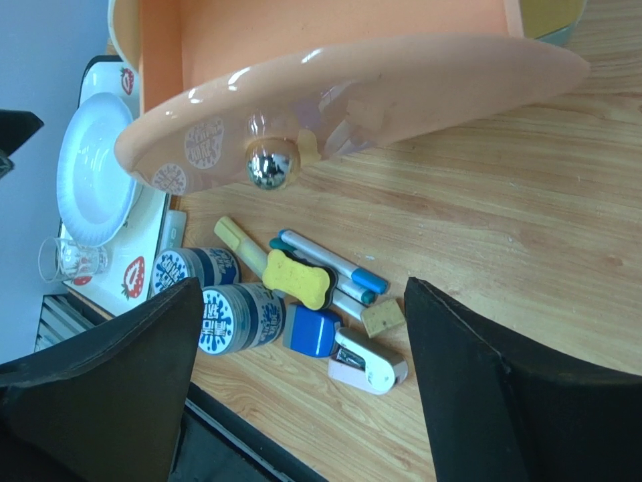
**Forward gap along the gripper's pointing direction between gripper tips and the chrome knob in centimetres?**
Roughly 5.1 cm.

**Forward gap along the gripper's pointing direction between gripper tips and the yellow eraser at pixel x=307, y=282 in centimetres?**
Roughly 13.2 cm.

**is the chrome knob more right than the gripper fingers
(Y/N)**
N.

